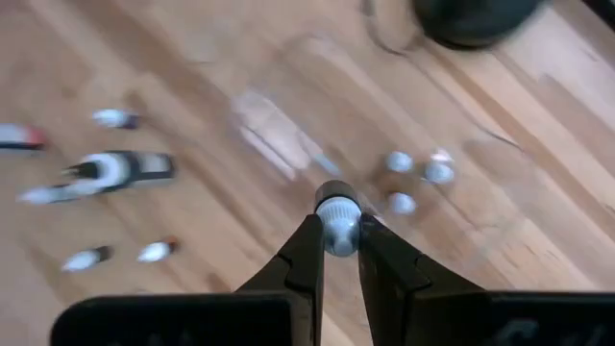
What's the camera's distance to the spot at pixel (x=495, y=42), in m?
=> 0.312 meters
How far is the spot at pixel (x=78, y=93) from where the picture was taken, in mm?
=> 341 millimeters
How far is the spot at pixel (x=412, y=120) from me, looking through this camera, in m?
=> 0.323 meters
